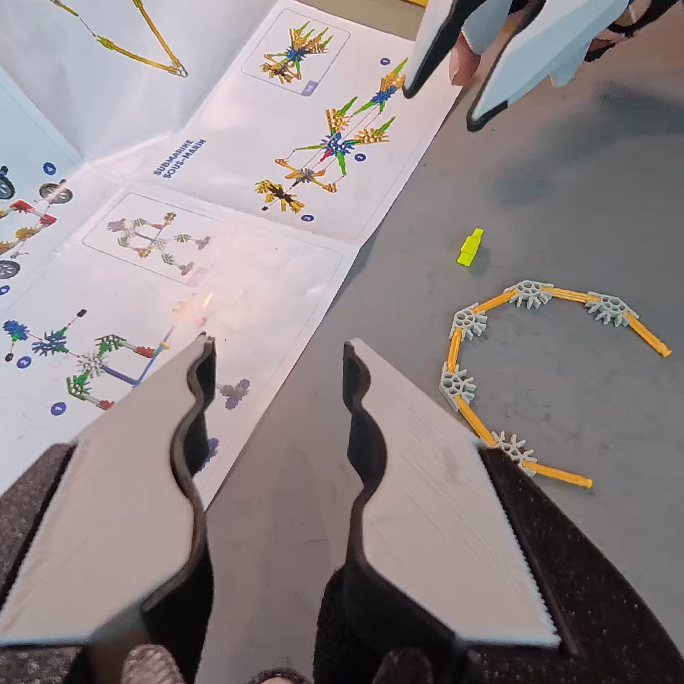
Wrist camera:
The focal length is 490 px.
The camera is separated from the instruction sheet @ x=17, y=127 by 27 centimeters.
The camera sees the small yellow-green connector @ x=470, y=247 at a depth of 26 centimeters.
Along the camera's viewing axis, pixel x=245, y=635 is 15 centimeters out.
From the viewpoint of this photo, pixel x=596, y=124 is 33 centimeters away.
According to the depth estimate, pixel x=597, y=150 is 32 centimeters from the camera.
